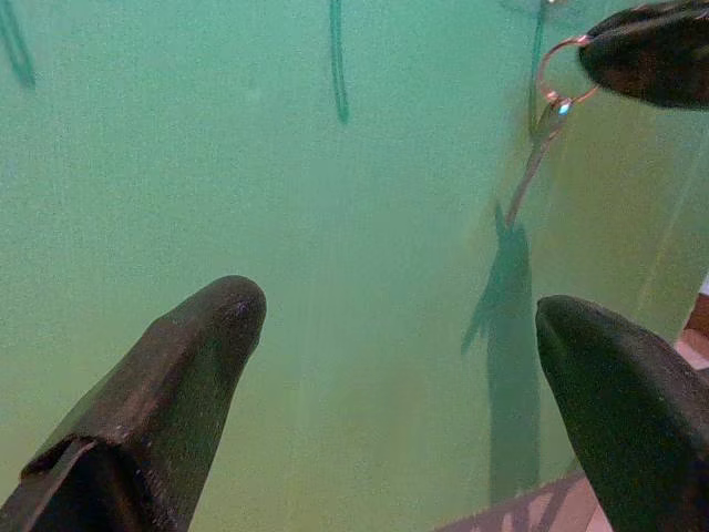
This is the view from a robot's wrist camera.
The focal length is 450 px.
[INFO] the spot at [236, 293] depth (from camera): 0.091m.
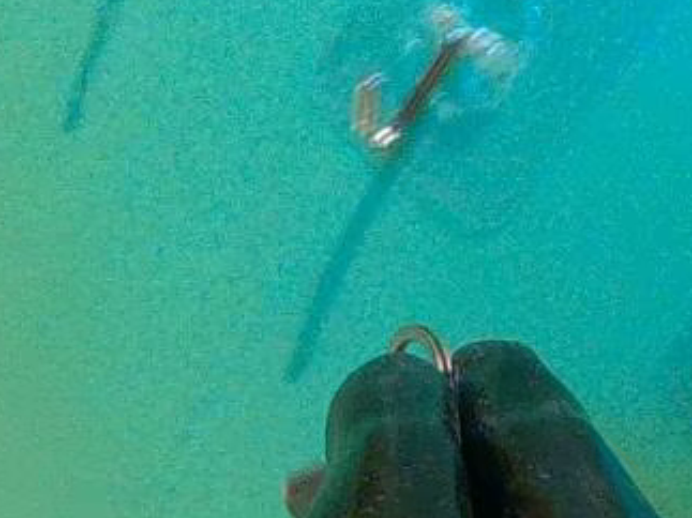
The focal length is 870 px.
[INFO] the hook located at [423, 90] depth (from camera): 0.171m.
